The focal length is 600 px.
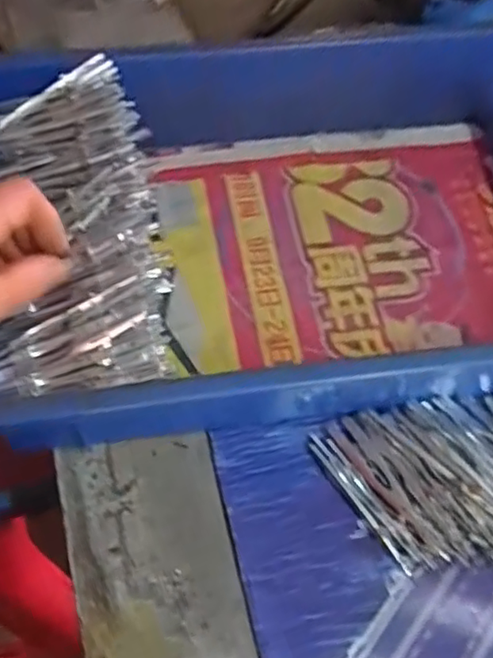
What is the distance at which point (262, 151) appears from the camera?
556mm

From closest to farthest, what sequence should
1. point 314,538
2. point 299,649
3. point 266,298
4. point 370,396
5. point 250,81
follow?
point 299,649 → point 314,538 → point 370,396 → point 266,298 → point 250,81

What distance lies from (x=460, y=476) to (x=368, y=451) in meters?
0.059

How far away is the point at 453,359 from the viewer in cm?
36.2

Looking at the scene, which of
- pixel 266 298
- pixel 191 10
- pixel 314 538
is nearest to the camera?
pixel 314 538

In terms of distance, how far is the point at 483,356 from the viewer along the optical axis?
0.365 meters

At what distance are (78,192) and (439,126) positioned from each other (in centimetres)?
32.8

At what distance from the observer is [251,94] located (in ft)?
1.773

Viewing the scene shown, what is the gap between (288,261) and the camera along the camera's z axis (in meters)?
0.487

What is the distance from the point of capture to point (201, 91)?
20.74 inches

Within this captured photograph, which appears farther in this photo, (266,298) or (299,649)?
(266,298)

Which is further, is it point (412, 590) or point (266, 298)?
point (266, 298)

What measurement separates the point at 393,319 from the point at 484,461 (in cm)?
12.4

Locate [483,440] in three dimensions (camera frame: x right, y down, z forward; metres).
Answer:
(0.152, 0.076, 0.394)

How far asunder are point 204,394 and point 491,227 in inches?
12.00

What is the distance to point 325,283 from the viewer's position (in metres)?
0.478

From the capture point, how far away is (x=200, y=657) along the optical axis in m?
0.315

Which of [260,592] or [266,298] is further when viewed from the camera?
[266,298]

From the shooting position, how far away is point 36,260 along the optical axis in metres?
0.343

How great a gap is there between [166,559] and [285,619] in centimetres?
8.1

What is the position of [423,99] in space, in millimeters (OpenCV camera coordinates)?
(142, -172, 570)

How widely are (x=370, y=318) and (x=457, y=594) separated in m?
0.203

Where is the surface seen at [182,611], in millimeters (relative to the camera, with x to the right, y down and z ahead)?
(-38, 170, 331)
